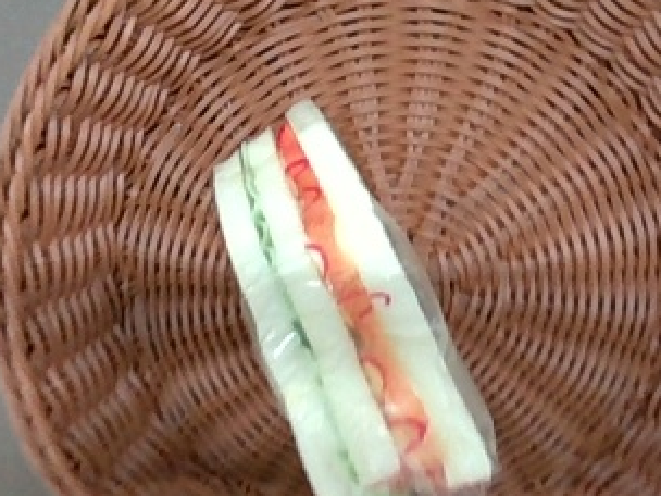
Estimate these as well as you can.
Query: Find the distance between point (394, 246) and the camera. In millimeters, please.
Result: roughly 249 mm
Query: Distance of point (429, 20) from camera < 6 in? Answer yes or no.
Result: no
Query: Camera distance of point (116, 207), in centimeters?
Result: roughly 32.4 cm
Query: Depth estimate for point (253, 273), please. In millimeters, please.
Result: roughly 258 mm
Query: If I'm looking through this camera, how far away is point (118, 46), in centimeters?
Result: roughly 28.6 cm
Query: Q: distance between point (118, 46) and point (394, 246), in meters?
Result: roughly 0.117 m
